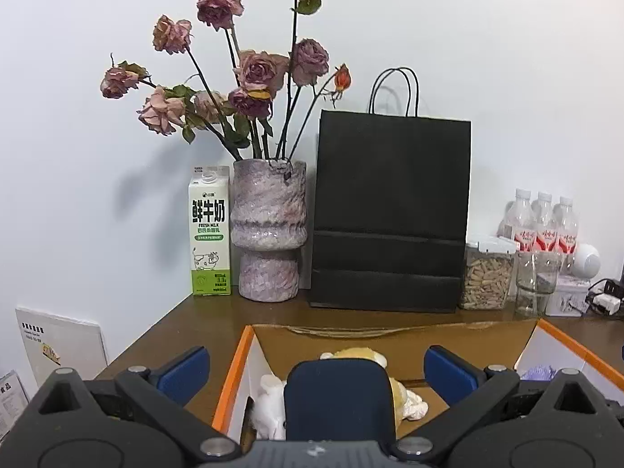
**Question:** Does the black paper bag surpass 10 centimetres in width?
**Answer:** Yes.

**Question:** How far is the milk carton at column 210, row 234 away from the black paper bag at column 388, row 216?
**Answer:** 30.7 centimetres.

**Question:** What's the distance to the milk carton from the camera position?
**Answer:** 57.3 centimetres.

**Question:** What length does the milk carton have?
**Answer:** 23.4 centimetres.

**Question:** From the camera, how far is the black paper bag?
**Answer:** 53.2 centimetres.

